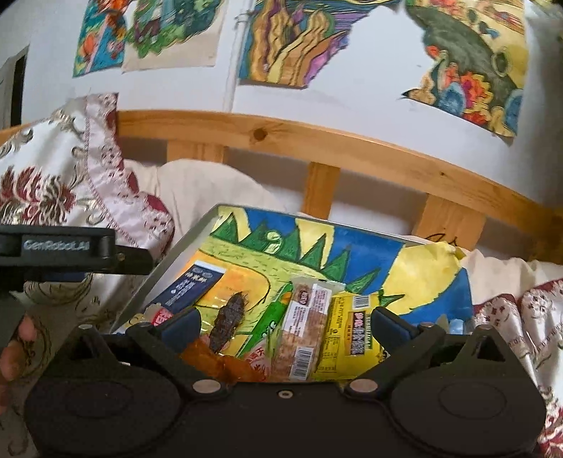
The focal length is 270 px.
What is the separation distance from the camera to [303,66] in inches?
15.66

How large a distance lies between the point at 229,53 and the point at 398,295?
1.590ft

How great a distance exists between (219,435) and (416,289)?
0.322 metres

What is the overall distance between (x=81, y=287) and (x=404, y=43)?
0.580 metres

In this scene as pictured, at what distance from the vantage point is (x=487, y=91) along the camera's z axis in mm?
322

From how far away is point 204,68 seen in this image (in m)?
0.434

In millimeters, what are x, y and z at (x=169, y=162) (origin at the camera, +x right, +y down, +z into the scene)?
(-189, -115, 418)

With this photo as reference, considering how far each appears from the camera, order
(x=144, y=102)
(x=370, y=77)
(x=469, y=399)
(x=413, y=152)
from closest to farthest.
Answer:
(x=469, y=399) → (x=413, y=152) → (x=370, y=77) → (x=144, y=102)

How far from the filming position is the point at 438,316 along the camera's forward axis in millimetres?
261

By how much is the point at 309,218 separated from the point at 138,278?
0.783 feet

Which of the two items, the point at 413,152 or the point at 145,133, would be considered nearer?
the point at 413,152

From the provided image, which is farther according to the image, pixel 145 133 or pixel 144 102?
pixel 144 102

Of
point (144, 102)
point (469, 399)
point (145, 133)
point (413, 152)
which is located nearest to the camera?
point (469, 399)

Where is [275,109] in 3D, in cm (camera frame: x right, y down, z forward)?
(-1.1, -21.1, 43.9)

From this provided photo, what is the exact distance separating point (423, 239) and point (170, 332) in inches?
15.55

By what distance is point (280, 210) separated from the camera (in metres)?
0.379

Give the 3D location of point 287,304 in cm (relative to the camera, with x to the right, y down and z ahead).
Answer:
(0.6, 7.6, 26.5)

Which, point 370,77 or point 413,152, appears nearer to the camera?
point 413,152

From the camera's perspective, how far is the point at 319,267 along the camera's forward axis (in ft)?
1.092

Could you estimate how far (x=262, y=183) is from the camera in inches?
17.39

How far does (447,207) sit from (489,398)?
1.283 ft

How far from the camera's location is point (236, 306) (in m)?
0.271

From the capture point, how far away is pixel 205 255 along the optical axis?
346mm
